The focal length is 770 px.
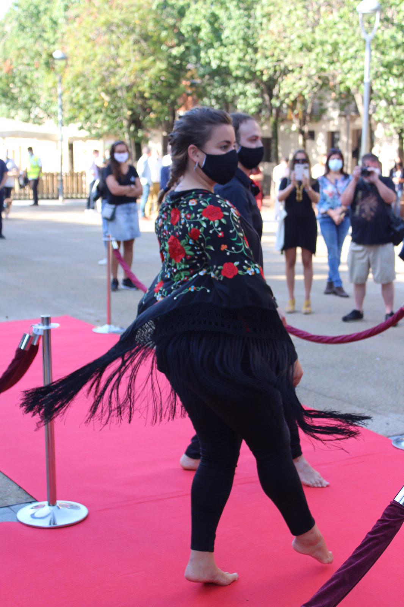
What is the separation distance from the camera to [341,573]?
2.20 meters

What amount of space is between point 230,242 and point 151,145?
44.9 meters

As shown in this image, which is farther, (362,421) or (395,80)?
(395,80)

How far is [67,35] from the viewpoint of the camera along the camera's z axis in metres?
34.6

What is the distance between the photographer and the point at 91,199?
22.3 m

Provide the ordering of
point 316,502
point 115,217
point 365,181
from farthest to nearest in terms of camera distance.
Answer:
point 115,217, point 365,181, point 316,502

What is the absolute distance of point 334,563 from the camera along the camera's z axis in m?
3.17

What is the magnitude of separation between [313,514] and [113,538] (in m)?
0.96

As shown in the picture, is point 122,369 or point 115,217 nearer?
point 122,369

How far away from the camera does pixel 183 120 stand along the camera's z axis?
2.94 metres

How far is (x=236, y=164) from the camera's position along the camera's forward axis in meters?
2.96

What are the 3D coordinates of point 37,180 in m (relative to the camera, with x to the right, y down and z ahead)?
(-5.77, -4.31, 26.97)

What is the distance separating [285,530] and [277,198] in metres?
5.79

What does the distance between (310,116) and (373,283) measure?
27.7m

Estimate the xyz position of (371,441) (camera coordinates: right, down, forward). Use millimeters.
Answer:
(1036, 846, 4699)

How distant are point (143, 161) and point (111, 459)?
58.0 feet

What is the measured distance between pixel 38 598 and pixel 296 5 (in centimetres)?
2636

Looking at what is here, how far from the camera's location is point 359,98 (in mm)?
27219

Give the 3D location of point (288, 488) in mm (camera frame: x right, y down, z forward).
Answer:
(322, 689, 2863)

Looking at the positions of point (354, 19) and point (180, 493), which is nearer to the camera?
point (180, 493)

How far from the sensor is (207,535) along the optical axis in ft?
9.54

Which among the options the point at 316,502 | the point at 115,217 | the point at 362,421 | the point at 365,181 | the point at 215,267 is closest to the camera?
the point at 215,267

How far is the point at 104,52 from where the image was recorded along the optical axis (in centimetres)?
3222
